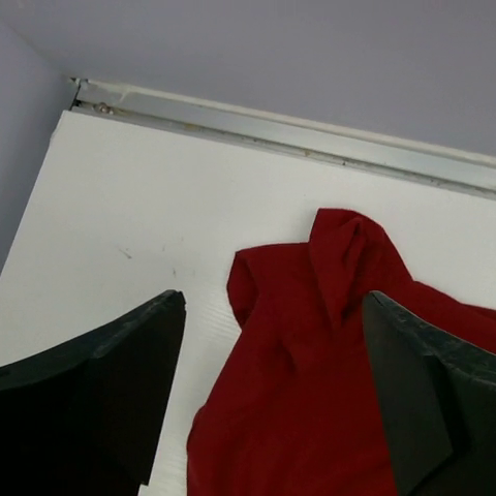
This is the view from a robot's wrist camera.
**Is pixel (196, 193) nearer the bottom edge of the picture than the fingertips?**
No.

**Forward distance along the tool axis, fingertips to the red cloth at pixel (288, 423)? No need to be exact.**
About 2 cm.

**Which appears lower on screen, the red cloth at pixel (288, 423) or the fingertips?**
The red cloth at pixel (288, 423).

